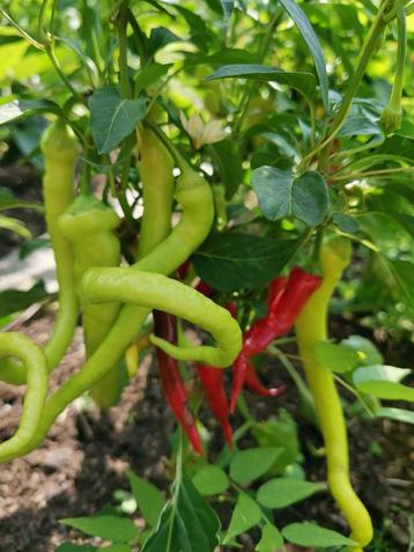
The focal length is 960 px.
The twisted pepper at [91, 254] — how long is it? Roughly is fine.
12 cm
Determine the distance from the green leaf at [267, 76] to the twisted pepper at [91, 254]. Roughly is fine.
14 cm
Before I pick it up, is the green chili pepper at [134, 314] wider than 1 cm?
yes
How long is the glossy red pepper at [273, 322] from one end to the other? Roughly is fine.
10 cm
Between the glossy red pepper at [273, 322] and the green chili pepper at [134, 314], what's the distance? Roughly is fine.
11 cm
